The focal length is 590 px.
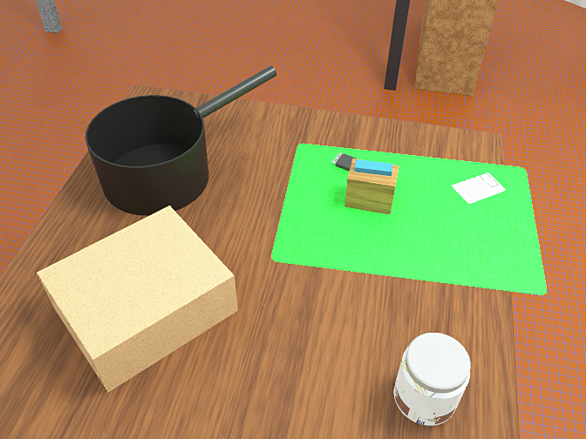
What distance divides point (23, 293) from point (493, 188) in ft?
2.70

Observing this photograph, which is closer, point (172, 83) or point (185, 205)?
point (185, 205)

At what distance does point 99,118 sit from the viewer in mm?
1049

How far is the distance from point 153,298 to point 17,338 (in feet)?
0.75

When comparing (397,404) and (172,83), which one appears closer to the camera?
(397,404)

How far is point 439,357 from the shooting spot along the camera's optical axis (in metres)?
0.73

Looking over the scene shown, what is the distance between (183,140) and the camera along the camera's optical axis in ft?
3.75

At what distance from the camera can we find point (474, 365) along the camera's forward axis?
32.98 inches

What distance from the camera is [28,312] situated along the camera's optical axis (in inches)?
35.26

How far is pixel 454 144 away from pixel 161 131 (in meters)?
0.58

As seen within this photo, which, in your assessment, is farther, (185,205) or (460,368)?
(185,205)

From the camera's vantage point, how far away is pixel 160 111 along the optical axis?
1.11m

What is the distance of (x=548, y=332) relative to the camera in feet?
5.65

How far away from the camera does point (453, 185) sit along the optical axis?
1093mm

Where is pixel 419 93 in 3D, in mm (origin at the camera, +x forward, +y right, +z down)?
(2548, 551, -547)

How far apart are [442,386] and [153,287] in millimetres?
404

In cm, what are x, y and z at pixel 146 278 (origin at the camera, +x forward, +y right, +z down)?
(83.1, -20.6, 8.2)
